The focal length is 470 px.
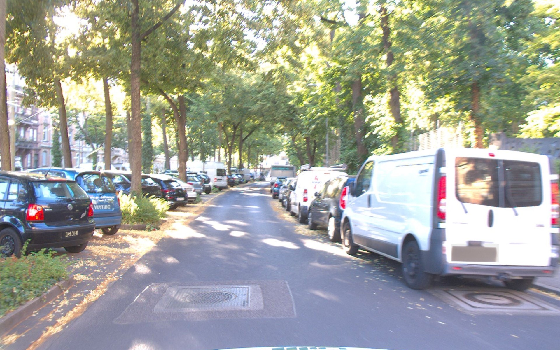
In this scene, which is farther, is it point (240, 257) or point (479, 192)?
point (240, 257)

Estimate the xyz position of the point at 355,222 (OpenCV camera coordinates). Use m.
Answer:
(1.42, 0.95, 9.38)

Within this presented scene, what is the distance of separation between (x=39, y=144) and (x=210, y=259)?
2870 inches

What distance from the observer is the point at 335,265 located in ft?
28.1

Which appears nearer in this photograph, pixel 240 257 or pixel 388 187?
pixel 388 187

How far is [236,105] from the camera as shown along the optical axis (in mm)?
48909

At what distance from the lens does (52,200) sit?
819 centimetres

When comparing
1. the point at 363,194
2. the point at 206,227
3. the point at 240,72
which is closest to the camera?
the point at 363,194

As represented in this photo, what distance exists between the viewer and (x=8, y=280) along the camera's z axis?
5.49 m

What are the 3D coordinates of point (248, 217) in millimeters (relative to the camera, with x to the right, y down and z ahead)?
(-1437, 1702, 18622)

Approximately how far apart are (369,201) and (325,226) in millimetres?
5381

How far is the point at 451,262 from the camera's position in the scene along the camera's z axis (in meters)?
6.08

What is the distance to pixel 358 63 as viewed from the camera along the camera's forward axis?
16.9m

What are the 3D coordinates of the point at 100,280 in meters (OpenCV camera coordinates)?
(-2.91, 1.63, 7.43)

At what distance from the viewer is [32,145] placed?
223 ft

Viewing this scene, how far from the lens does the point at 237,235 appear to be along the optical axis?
12990mm

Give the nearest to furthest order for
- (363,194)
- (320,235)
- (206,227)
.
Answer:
(363,194), (320,235), (206,227)

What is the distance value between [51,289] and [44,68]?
11.5 m

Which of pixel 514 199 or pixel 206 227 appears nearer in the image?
pixel 514 199

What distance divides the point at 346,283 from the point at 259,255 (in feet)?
9.77

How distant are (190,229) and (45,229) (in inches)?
260

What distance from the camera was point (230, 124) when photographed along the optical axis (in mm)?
54582

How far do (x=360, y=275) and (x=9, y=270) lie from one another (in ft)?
16.4
